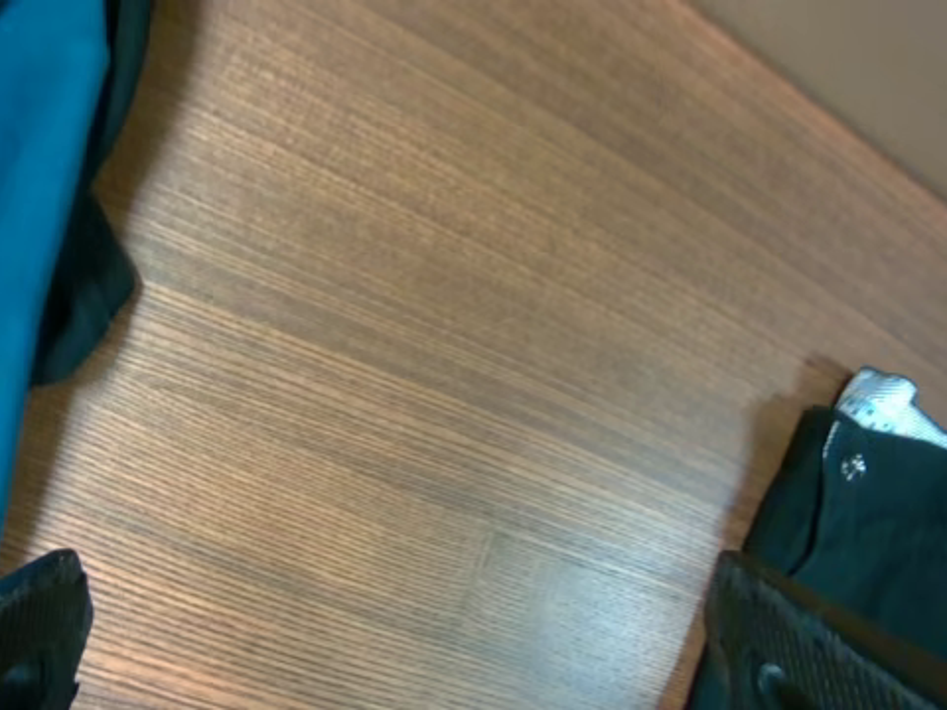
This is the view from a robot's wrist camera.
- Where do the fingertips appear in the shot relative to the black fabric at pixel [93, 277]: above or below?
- below
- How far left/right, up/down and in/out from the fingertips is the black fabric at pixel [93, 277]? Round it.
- left by 4 in; up by 0 in; forward by 5 in
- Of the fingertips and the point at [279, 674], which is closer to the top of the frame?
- the fingertips
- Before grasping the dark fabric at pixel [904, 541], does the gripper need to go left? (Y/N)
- N
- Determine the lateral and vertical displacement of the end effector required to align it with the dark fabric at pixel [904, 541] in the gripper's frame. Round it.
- right by 11 in; down by 6 in
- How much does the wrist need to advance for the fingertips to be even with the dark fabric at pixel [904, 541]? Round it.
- approx. 7 in
